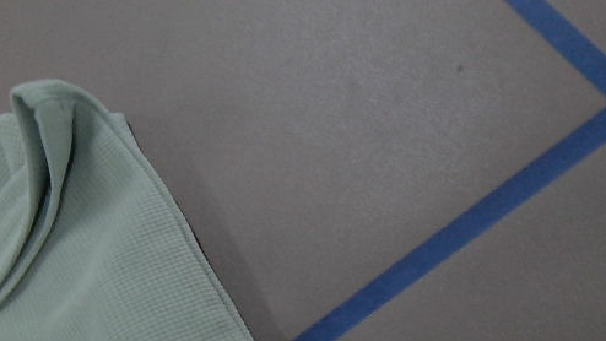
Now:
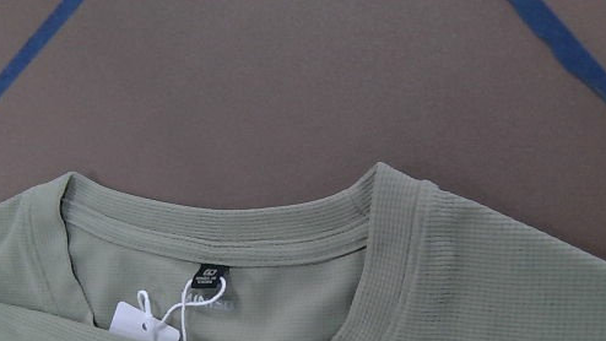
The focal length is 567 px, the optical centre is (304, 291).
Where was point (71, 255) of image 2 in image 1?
out of view
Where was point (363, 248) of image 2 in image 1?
out of view
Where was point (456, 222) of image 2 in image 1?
out of view
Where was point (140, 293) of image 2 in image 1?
out of view
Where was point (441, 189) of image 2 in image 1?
out of view
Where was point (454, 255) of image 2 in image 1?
out of view
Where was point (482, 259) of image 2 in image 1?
out of view
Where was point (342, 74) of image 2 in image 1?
out of view
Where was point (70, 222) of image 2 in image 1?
out of view
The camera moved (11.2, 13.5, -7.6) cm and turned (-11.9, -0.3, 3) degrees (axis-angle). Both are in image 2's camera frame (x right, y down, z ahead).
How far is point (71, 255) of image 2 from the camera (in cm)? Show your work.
Match in image 1: out of view, so can't triangulate
Depth by eye: about 29.7 cm
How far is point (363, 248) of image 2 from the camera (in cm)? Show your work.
Match in image 1: out of view, so can't triangulate
Depth by eye: about 24.9 cm
